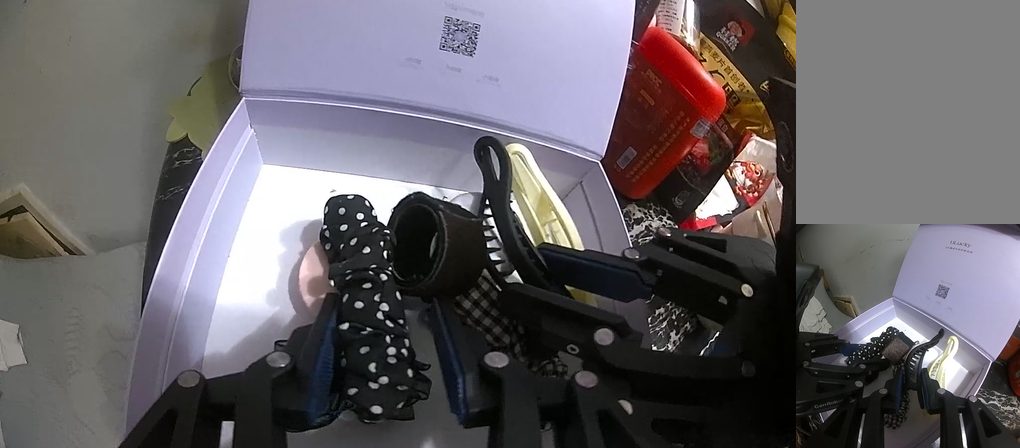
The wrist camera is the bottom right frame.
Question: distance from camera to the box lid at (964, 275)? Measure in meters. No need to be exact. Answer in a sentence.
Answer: The distance from the camera to the box lid at (964, 275) is 0.11 meters.

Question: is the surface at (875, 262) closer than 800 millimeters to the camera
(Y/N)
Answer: Y.

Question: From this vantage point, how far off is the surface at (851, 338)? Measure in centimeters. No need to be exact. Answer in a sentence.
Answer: Along the camera's viewing axis, the surface at (851, 338) is 20 centimeters out.

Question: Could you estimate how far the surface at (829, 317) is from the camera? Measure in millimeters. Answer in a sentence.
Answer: The camera is separated from the surface at (829, 317) by 617 millimeters.

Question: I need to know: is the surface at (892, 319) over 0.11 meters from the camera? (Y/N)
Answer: Y.

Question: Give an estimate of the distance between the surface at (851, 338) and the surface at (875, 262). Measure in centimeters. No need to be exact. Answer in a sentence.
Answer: In the real scene, the surface at (851, 338) and the surface at (875, 262) are separated by 35 centimeters, point to point.

